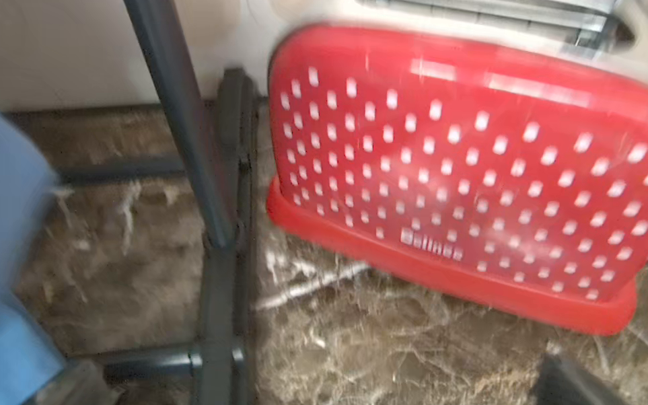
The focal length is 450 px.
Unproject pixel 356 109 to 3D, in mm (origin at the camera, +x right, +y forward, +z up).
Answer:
(19, 260, 52)

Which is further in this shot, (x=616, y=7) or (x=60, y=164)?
(x=60, y=164)

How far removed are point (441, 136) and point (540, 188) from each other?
0.197 feet

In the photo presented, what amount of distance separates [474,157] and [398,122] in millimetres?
46

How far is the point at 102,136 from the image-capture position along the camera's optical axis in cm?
46.5

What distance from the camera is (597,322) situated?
320 mm

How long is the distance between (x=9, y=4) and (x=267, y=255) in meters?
0.355

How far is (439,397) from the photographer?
323 millimetres

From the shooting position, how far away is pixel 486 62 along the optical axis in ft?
0.720

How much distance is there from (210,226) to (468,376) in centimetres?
20.1

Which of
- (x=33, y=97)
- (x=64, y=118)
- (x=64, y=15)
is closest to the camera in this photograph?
(x=64, y=15)

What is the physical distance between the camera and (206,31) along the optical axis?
0.463m

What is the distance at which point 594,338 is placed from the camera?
1.117 ft

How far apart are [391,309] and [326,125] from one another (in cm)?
15.0

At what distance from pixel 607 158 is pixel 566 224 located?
5.2 centimetres

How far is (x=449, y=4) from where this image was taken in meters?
0.244

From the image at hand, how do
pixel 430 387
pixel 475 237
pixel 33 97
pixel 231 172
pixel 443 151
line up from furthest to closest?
pixel 33 97 → pixel 231 172 → pixel 430 387 → pixel 475 237 → pixel 443 151

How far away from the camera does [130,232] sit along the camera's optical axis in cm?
40.0

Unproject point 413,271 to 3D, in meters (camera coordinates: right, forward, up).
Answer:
(0.067, 0.348, -0.045)

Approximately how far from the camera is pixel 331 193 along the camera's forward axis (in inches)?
12.79

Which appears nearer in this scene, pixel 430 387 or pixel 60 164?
pixel 430 387

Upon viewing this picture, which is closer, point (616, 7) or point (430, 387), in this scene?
point (616, 7)

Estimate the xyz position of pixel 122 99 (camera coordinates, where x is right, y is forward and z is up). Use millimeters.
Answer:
(-239, 522, 116)
